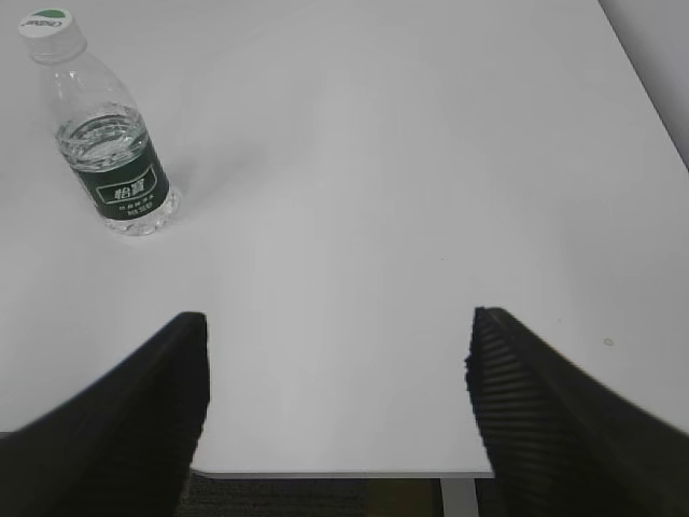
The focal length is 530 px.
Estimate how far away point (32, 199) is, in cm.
45.1
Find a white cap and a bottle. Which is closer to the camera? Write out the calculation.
White cap: pixel (54, 38), depth ≈ 30.7 cm
Bottle: pixel (99, 128), depth ≈ 35.4 cm
Compare the depths: 30.7 < 35.4
Answer: white cap
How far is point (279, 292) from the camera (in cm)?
39.4
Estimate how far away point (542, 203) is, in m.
0.441
